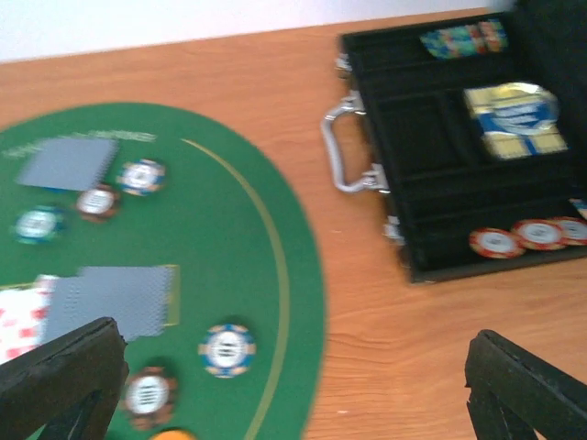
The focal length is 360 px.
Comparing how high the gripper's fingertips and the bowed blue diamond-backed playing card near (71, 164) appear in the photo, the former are lower.
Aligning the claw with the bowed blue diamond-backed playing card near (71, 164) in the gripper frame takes 24.5 cm to the left and 4.1 cm down.
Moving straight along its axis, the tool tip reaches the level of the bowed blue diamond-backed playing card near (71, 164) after 29.5 cm.
